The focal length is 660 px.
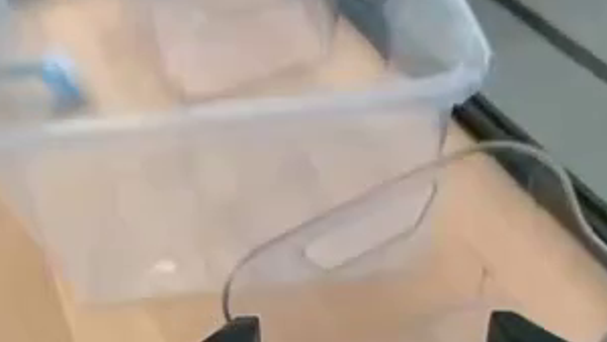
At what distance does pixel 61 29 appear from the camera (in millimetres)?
624

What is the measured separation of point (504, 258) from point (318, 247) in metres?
0.120

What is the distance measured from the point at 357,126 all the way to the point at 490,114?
0.213m

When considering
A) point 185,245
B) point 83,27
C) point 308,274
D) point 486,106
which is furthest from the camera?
point 83,27

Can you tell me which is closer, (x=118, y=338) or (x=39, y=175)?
(x=39, y=175)

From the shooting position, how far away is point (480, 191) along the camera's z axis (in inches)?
17.36

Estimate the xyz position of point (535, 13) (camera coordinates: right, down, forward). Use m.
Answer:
(0.747, -0.504, 2.156)

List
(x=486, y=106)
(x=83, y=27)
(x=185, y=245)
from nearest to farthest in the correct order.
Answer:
(x=185, y=245)
(x=486, y=106)
(x=83, y=27)

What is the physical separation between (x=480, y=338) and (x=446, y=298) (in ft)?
0.106

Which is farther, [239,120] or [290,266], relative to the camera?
[290,266]

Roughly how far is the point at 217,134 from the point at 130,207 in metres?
0.071

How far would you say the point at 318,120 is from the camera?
28.0 centimetres

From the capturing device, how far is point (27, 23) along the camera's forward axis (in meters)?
0.396

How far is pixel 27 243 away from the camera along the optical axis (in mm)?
431

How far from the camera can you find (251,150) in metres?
0.297

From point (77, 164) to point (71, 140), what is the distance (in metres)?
0.022

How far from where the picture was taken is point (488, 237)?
411 mm

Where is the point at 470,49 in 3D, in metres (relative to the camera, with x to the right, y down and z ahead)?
(0.074, -0.054, 0.298)

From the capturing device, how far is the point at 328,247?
36.5cm

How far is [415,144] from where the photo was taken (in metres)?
0.305

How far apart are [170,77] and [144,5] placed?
8.2cm

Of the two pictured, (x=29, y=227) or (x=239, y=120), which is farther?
(x=29, y=227)

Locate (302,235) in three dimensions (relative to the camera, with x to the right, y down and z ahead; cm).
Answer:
(-0.1, 3.5, 35.3)
